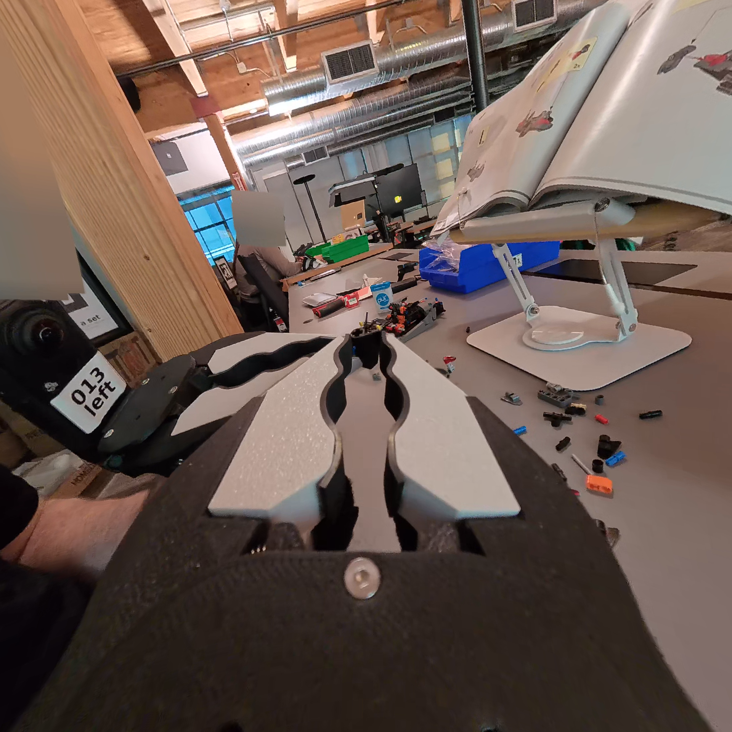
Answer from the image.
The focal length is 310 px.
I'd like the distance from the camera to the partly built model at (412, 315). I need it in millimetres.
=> About 620 mm.
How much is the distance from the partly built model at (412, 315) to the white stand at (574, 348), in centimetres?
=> They're about 30 cm apart.
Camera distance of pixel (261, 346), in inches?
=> About 7 in.
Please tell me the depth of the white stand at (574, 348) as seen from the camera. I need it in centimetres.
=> Approximately 39 cm.
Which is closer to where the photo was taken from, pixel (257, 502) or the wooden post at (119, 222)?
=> Pixel (257, 502).
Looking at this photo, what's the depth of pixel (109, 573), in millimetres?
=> Roughly 54 mm from the viewpoint.
